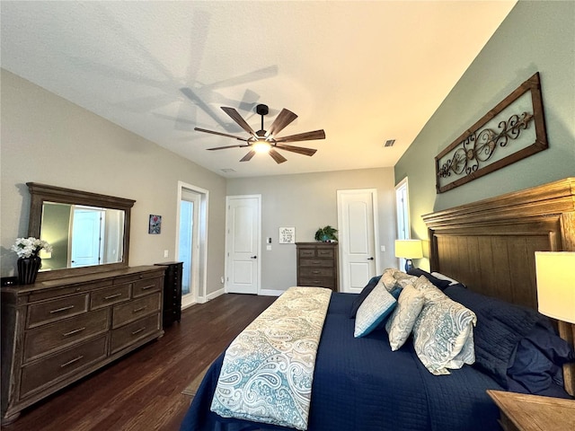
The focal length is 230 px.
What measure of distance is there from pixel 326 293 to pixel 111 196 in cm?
287

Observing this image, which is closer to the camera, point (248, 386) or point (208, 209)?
point (248, 386)

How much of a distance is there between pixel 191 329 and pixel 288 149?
284 centimetres

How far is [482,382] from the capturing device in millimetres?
1147

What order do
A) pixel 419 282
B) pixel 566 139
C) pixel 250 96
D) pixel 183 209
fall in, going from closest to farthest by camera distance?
pixel 566 139
pixel 419 282
pixel 250 96
pixel 183 209

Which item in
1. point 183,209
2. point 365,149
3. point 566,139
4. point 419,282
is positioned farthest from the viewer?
point 183,209

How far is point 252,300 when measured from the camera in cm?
490

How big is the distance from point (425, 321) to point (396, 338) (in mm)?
207

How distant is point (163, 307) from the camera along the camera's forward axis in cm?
324

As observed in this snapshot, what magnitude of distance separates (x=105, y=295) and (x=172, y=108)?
2101 millimetres

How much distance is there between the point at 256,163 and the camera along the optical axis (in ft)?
15.0

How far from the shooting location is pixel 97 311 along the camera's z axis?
7.54 ft

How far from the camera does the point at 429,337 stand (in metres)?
1.33

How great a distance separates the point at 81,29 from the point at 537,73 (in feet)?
9.44

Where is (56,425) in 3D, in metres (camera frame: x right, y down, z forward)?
(-1.65, 1.50, 1.68)

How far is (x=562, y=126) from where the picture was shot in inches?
45.7

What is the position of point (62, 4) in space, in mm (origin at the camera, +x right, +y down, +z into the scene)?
(-1409, -1319, 1470)

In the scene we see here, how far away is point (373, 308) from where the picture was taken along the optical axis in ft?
5.65

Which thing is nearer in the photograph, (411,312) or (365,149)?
(411,312)

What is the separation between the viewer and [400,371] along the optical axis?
125 cm

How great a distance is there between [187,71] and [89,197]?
71.1 inches

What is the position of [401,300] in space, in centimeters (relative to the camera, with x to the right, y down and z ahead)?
(80, 60, 166)

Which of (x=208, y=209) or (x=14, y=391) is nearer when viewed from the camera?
(x=14, y=391)
